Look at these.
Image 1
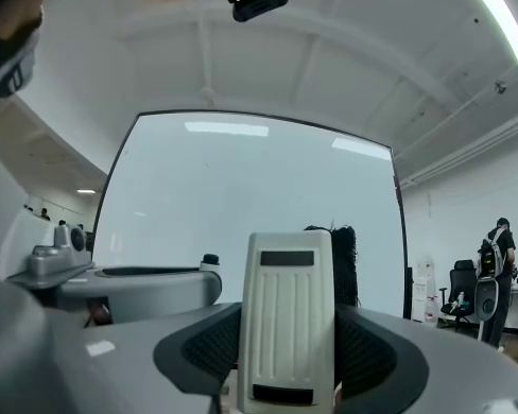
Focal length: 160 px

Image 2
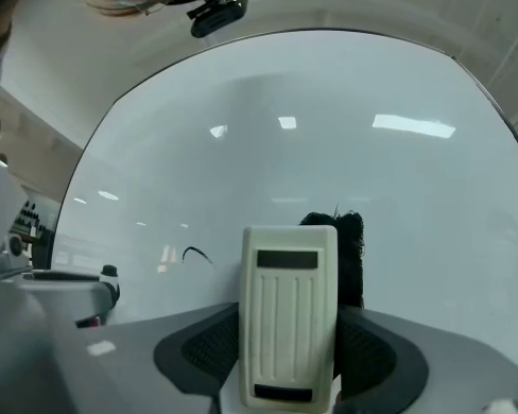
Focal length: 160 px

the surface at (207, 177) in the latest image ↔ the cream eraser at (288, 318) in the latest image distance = 16 centimeters
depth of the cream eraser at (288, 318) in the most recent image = 6 centimeters
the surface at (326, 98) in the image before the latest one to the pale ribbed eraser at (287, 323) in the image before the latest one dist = 298 centimeters
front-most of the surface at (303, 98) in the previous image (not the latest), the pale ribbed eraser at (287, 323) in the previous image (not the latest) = the pale ribbed eraser at (287, 323) in the previous image (not the latest)
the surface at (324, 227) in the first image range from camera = 52 centimeters
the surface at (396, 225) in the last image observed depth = 10 centimeters
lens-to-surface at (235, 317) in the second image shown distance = 7 centimeters
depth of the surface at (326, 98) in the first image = 220 centimeters
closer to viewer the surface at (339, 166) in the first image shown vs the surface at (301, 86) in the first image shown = the surface at (339, 166) in the first image shown
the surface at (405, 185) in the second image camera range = 11 centimeters
